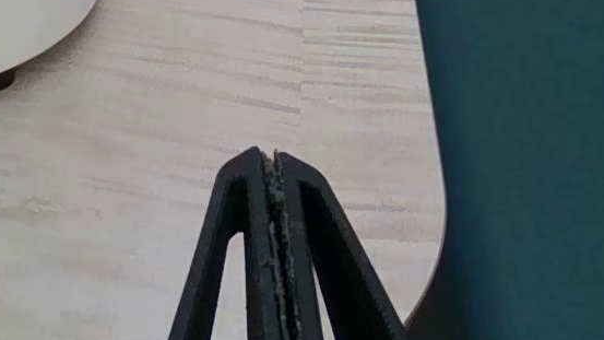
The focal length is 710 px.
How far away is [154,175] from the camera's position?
1.017ft

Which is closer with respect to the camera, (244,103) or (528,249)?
(244,103)

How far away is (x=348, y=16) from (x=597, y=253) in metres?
0.37

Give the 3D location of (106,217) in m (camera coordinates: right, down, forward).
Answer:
(-0.084, 0.020, 0.289)

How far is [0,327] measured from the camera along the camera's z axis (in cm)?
24.8

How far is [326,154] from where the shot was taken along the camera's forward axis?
332 millimetres

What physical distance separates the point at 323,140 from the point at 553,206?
416mm

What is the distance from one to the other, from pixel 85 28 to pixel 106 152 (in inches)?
4.13

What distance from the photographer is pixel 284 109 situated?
0.35 meters

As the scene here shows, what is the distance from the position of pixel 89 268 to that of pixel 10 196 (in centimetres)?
5.5

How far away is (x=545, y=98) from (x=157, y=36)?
532mm

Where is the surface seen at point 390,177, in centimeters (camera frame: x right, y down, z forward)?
(3.9, 0.4, 32.6)

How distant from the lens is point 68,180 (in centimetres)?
30.1

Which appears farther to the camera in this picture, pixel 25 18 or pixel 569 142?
pixel 569 142

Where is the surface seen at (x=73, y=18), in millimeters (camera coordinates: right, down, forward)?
(-120, -80, 355)

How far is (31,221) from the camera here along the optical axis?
283 mm

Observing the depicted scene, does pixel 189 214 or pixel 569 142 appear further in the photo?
pixel 569 142

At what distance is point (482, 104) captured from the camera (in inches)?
30.77

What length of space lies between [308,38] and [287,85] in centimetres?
4.4

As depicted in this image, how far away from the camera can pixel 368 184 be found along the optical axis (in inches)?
12.66

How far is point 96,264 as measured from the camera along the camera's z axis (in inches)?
10.74
